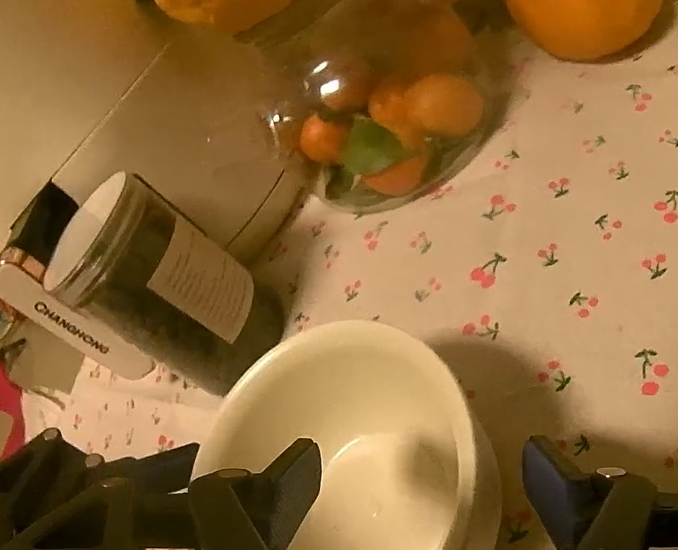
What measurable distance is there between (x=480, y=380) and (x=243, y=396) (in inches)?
3.70

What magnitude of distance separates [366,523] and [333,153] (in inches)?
8.20

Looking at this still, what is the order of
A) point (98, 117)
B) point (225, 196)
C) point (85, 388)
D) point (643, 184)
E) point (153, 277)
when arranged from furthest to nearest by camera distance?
point (85, 388) → point (225, 196) → point (98, 117) → point (153, 277) → point (643, 184)

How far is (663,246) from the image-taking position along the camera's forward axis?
0.191 meters

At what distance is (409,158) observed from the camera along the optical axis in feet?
0.909

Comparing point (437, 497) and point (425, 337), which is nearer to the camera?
point (437, 497)

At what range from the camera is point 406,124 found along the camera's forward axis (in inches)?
10.90

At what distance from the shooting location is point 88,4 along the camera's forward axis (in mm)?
249

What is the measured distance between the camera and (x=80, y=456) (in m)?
0.192

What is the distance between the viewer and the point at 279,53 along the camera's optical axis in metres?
0.259

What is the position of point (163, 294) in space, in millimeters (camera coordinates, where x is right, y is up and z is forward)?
(-85, -8, 248)

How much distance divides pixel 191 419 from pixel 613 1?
33.8 cm

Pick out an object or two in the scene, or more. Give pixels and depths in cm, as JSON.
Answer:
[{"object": "white Changhong appliance", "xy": [11, 61], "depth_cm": 23.6}]

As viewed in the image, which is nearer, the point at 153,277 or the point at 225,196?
the point at 153,277

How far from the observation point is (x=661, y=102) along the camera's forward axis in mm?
232

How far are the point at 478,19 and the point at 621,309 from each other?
0.242m

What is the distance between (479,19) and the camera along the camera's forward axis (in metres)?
0.334

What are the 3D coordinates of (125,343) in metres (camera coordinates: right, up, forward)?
(-0.124, -0.037, 0.292)
